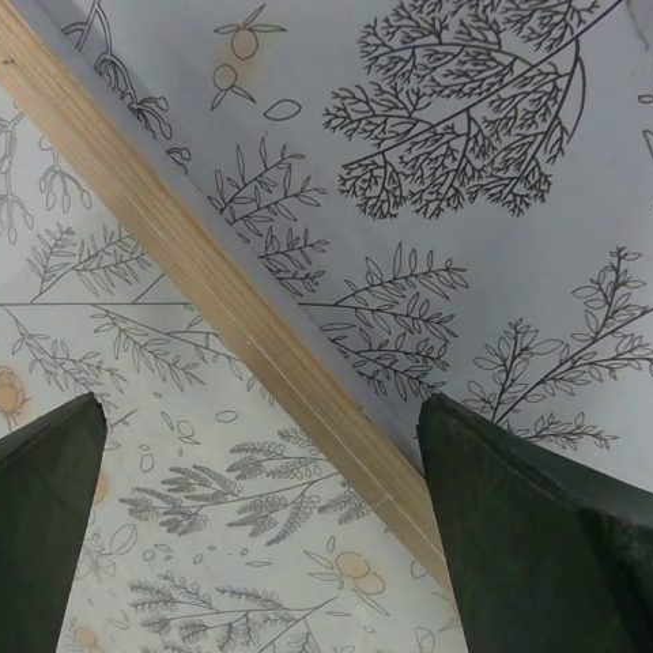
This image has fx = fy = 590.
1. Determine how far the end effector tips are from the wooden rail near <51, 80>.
0.097 m
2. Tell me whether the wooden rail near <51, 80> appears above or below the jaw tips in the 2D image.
above
